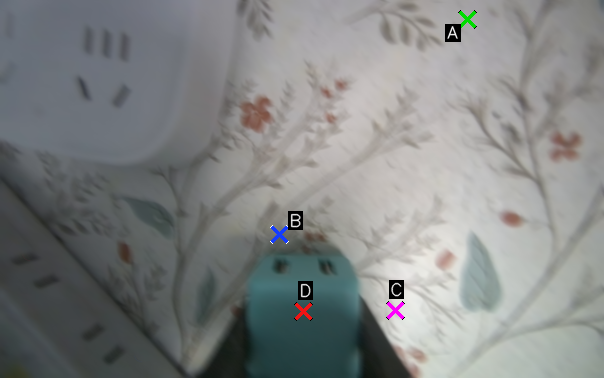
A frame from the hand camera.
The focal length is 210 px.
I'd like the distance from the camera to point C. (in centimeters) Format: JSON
{"value_cm": 9.7}
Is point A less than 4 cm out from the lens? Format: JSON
{"value": false}
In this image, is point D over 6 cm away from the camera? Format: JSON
{"value": true}
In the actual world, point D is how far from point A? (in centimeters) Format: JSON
{"value_cm": 12.2}
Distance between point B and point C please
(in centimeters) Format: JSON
{"value_cm": 6.2}
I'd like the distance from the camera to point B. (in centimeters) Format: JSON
{"value_cm": 9.9}
